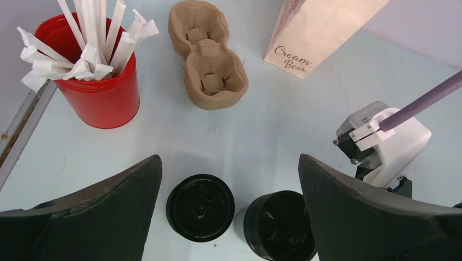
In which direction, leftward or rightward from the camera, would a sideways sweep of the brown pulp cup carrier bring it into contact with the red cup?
leftward
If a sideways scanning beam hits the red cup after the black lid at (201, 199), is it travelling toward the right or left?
left
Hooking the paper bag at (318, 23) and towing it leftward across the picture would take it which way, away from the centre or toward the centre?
toward the centre
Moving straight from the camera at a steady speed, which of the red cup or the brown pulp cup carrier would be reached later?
the brown pulp cup carrier
